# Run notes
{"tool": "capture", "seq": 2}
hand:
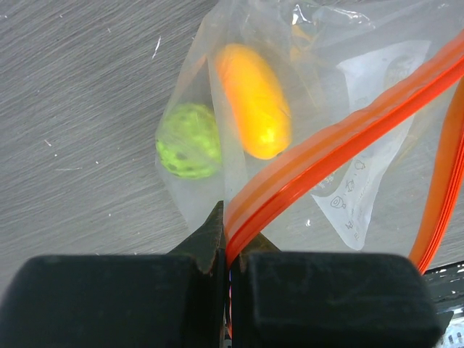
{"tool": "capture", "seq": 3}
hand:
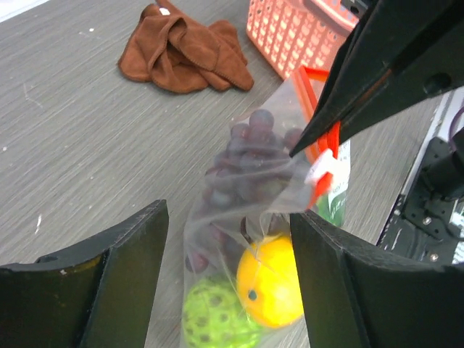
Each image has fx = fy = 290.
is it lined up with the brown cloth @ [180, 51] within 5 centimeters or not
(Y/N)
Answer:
N
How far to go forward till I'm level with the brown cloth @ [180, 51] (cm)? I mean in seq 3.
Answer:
35.8
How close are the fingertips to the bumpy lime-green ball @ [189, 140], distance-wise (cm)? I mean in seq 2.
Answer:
16.9
